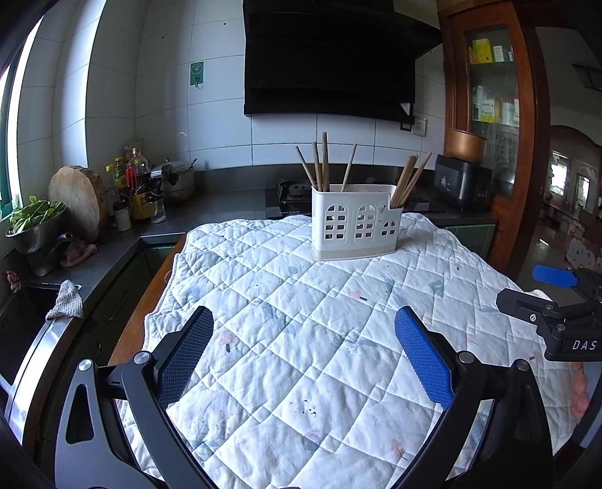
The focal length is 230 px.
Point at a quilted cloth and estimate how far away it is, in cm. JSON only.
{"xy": [304, 391], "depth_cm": 22.0}
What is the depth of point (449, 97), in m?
1.054
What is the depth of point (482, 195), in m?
0.876
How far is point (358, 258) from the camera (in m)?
0.489
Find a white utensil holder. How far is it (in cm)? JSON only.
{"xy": [354, 223], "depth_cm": 45.4}
